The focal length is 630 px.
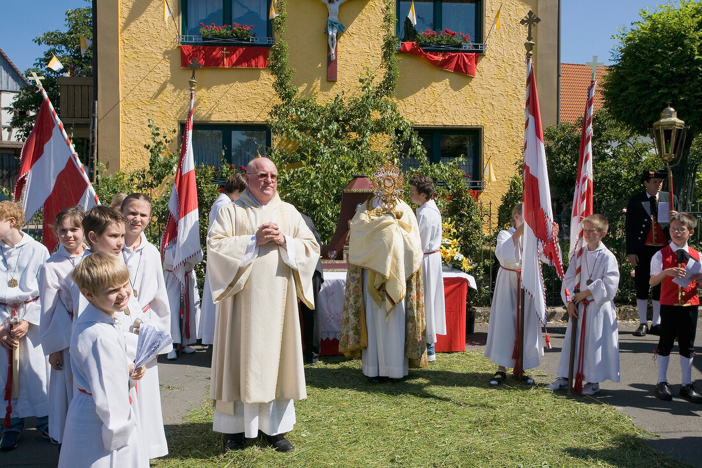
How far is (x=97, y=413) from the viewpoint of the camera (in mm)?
2822

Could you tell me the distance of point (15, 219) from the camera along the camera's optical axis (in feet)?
16.1

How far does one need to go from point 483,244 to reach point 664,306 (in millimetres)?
4119

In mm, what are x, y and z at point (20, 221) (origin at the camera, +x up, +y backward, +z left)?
(101, -4969, 2608)

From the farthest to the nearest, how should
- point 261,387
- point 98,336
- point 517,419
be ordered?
point 517,419 → point 261,387 → point 98,336

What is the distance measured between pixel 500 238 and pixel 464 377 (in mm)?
1535

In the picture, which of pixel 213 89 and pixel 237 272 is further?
pixel 213 89

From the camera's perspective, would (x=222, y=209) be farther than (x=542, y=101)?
No

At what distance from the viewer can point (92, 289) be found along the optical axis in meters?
2.95

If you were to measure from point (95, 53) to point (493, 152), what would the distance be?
815cm

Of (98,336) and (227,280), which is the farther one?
(227,280)

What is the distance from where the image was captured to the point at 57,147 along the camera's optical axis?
5.86 meters

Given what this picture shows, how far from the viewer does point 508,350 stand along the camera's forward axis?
20.9ft

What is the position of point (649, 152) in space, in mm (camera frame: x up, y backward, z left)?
(2996, -23078, -10967)

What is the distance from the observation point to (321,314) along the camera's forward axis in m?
7.65

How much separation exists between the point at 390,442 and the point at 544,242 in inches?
96.3

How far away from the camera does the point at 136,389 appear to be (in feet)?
12.3

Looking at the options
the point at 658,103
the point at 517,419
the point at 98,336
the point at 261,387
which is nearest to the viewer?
the point at 98,336

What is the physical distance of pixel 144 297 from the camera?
162 inches

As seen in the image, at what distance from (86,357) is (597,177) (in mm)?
12155

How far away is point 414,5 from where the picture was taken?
1290 centimetres

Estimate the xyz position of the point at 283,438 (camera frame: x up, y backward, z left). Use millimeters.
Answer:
(-1507, -4629, 500)

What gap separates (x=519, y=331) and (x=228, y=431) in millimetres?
3063
